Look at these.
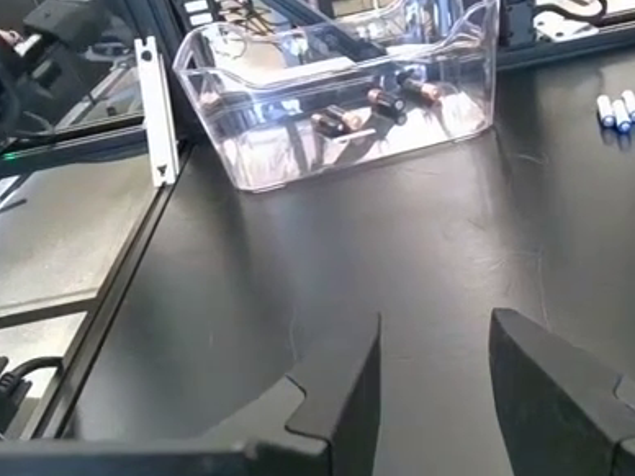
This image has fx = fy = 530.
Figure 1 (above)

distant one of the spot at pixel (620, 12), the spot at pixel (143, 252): spot at pixel (620, 12)
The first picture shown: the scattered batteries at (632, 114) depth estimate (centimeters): 38.7
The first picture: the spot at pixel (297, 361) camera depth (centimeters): 27.8
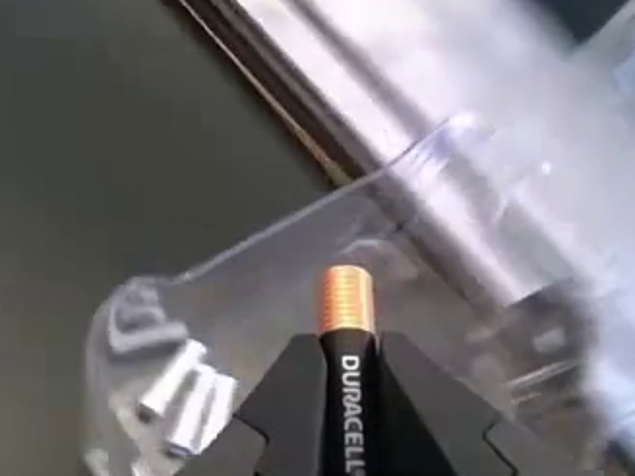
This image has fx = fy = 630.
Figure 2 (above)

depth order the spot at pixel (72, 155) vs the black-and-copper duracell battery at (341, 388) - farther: spot at pixel (72, 155)
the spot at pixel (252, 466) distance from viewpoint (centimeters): 6.0
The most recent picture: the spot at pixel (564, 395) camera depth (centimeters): 38.0
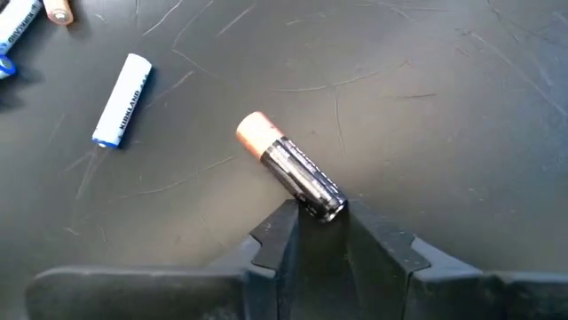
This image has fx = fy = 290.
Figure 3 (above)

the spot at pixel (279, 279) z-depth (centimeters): 6.3
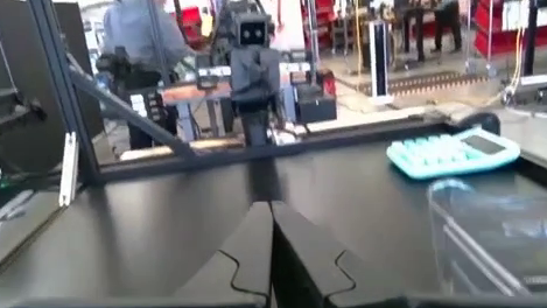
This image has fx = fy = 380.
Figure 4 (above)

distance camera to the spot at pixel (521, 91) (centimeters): 398.1
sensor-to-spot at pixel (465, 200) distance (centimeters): 49.0
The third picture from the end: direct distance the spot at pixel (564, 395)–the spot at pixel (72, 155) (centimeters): 31.9
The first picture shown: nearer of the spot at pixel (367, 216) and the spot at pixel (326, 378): spot at pixel (326, 378)
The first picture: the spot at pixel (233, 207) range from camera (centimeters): 44.2
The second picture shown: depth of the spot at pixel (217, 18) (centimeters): 44.0
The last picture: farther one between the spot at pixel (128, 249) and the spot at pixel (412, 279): spot at pixel (128, 249)
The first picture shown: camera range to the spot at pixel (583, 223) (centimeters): 30.7
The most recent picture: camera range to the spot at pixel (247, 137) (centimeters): 76.0
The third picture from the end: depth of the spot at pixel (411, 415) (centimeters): 7.7
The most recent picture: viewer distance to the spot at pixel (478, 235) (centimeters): 41.8
